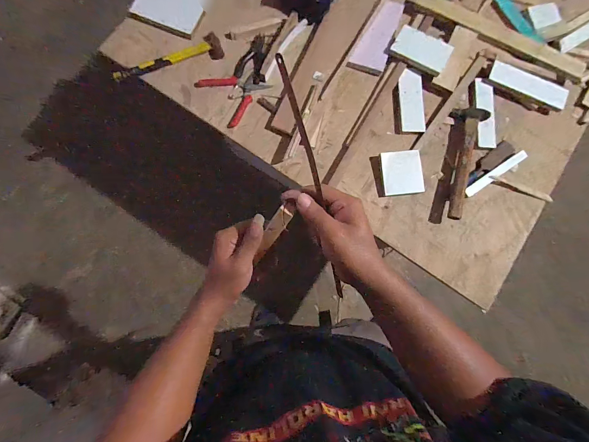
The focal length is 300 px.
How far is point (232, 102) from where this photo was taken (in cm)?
79.3

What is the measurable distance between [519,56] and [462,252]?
559mm

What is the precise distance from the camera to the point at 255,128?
2.586 ft

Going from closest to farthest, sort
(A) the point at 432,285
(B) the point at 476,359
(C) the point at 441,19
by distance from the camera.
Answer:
(B) the point at 476,359
(A) the point at 432,285
(C) the point at 441,19

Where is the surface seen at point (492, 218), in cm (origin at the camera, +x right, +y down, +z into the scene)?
(50.4, -0.8, 77.1)

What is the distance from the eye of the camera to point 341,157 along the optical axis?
77.2 cm

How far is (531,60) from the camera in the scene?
814 mm

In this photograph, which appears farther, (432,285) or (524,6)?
(524,6)

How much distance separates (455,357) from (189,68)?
86.3 cm

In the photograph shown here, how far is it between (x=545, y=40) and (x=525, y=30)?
0.193ft

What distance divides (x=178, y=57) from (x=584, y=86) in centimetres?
109.1

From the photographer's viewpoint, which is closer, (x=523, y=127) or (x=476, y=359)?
(x=476, y=359)

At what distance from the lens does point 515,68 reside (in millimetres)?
823

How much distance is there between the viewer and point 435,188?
765mm

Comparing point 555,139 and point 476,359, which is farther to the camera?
point 555,139

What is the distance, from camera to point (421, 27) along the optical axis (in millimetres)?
830

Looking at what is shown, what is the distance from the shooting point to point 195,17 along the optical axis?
81.1 centimetres

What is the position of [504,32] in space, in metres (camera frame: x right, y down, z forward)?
(0.588, -0.527, 0.849)

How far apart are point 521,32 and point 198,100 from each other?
90.4 cm

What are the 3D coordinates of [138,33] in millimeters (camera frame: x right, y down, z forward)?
(-403, -484, 784)

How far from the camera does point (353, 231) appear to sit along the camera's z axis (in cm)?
33.8

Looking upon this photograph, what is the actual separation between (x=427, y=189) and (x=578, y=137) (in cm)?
43.9

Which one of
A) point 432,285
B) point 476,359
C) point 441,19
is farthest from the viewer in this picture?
point 441,19
